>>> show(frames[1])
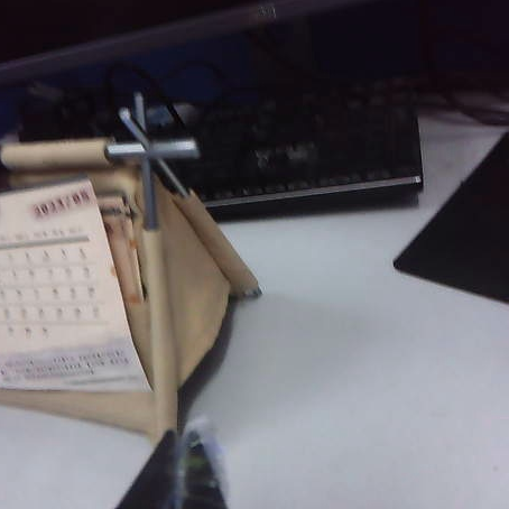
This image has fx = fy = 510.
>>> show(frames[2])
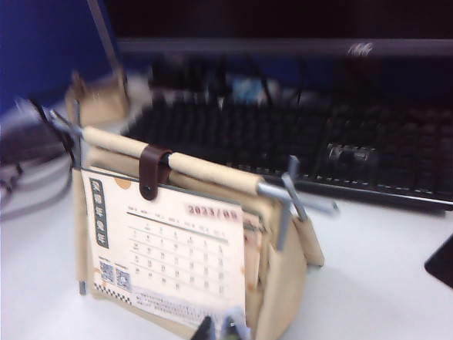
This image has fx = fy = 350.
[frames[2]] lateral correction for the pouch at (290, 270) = Right.
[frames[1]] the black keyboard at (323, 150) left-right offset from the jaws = Right 3 inches.
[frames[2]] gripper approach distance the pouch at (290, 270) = 4 inches.
